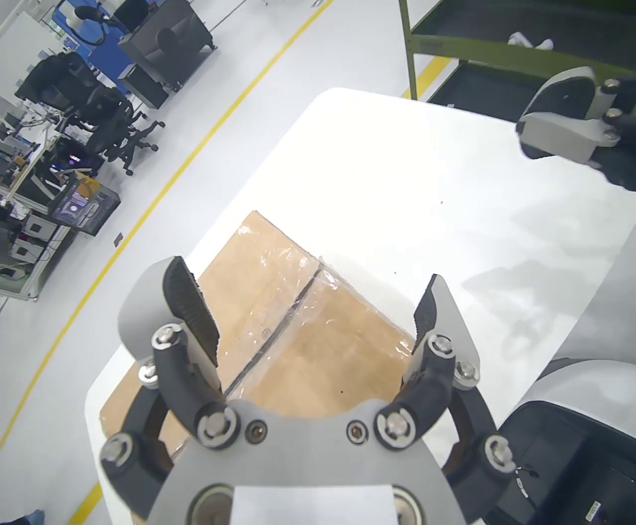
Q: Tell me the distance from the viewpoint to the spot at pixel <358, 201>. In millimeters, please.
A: 408 mm
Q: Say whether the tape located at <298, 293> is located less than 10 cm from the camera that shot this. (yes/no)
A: no
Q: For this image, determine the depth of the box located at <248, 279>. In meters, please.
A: 0.235 m
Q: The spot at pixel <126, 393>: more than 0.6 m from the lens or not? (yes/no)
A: no
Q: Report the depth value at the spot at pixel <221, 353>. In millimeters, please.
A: 218 mm
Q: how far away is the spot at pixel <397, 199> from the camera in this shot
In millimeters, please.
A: 379 mm
